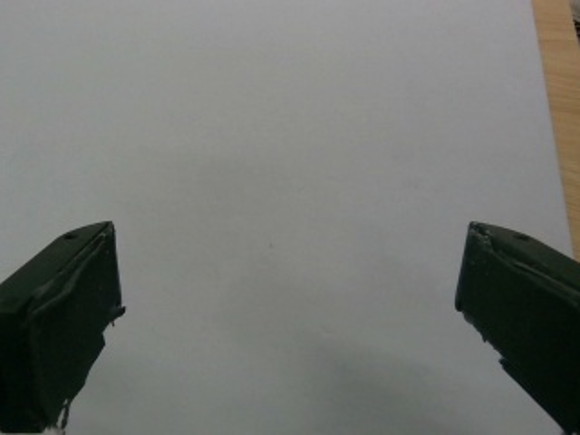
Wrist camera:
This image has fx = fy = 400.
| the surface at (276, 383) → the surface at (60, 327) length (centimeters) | 8.7 |
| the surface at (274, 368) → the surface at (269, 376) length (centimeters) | 0.3 |
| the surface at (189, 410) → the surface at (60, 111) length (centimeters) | 16.3 |
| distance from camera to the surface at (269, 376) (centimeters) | 13.6 |
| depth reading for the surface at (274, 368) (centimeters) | 13.8 |
